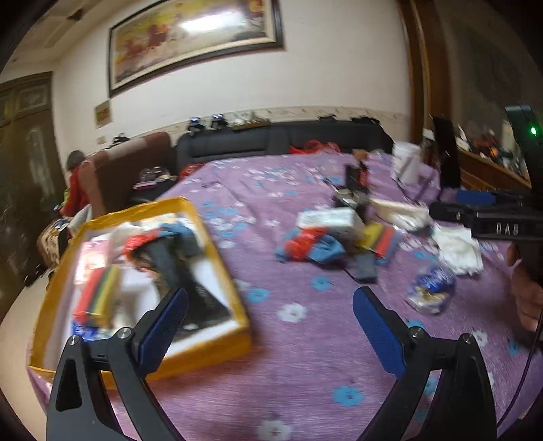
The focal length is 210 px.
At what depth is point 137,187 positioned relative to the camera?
1.278 m

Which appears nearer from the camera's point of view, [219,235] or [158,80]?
[219,235]

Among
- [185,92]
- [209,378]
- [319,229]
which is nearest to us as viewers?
[209,378]

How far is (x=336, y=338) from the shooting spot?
163mm

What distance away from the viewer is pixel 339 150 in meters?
1.366

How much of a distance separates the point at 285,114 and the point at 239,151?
0.549 meters

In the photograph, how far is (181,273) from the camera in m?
0.193

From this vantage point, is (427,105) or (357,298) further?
(427,105)

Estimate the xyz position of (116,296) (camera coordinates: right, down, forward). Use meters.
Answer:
(-0.161, 0.072, 0.165)

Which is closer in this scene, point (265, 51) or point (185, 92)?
point (265, 51)

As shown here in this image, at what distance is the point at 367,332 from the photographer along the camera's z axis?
87 mm

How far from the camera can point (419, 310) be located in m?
0.168

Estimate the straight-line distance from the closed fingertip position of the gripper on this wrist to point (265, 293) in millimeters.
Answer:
95

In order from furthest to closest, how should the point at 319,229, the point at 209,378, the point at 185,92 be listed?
the point at 185,92 → the point at 319,229 → the point at 209,378

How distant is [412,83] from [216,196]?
6.142 ft

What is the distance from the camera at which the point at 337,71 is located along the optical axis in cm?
139.1

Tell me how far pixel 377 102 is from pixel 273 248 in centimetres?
196.0

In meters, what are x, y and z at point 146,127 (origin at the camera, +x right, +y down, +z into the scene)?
(-1.296, -1.044, 1.701)

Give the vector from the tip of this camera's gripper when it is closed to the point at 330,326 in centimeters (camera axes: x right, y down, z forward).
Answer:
(5.6, 5.7, 4.5)

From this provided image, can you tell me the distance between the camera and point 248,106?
1617mm

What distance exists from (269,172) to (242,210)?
26.3 cm

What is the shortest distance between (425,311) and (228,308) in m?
0.210

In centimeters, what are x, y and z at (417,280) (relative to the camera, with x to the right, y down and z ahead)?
(16.9, 5.9, 19.1)

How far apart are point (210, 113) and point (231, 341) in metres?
1.966

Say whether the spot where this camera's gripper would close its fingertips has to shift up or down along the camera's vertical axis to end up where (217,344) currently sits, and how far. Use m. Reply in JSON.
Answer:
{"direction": "down", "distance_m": 0.049}

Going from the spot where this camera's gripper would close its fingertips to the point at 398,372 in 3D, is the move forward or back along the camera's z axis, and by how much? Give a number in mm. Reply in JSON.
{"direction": "back", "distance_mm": 78}

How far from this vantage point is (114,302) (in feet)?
0.515
